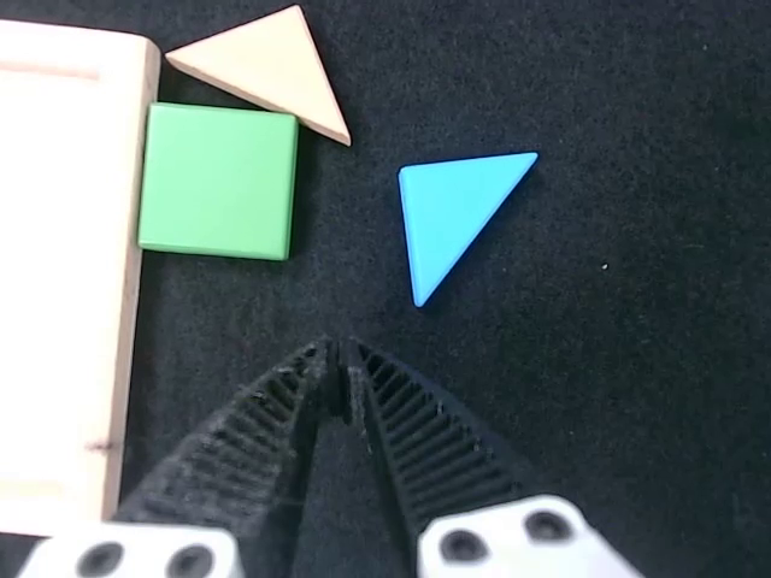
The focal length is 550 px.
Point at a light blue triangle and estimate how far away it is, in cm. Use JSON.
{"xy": [457, 211], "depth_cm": 13.5}
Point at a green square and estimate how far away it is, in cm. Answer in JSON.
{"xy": [218, 181], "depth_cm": 13.5}
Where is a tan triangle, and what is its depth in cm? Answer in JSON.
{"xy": [271, 66], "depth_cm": 13.7}
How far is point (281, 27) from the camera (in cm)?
13.7
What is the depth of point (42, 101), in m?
0.139
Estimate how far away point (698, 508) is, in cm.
14.4
